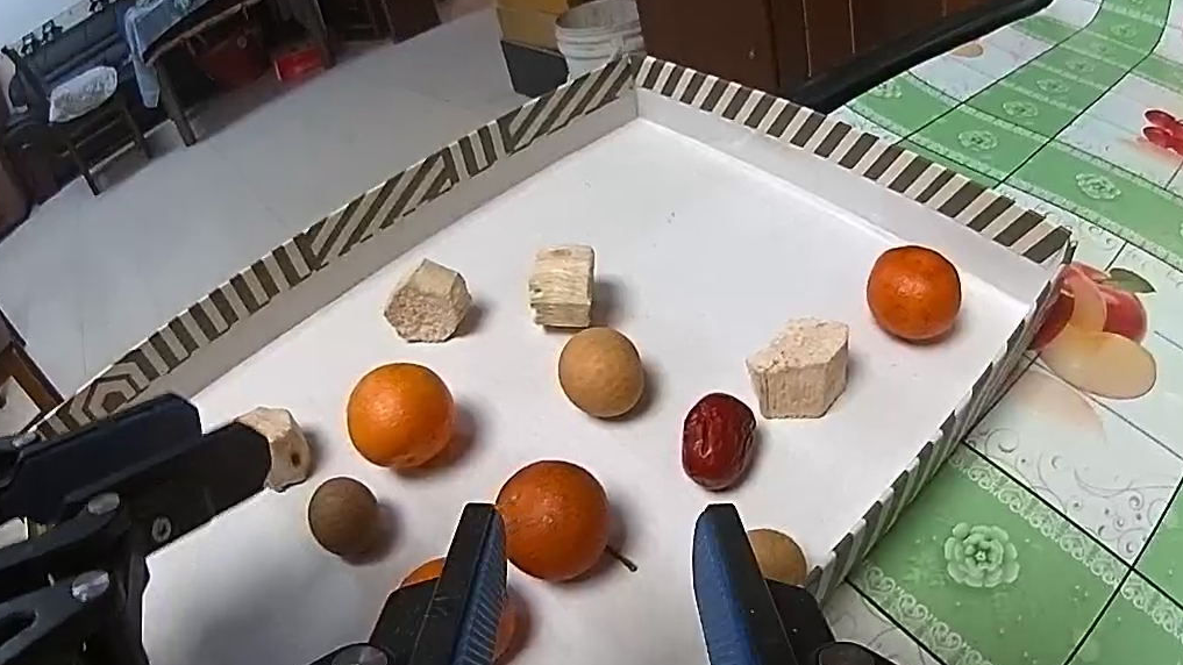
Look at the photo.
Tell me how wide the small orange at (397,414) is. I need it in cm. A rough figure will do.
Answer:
3 cm
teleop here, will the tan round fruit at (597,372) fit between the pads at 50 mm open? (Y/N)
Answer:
Y
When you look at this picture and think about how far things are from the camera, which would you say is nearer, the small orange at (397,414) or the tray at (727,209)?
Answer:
The small orange
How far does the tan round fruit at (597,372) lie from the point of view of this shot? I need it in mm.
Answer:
214 mm
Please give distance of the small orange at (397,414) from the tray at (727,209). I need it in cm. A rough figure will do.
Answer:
16 cm
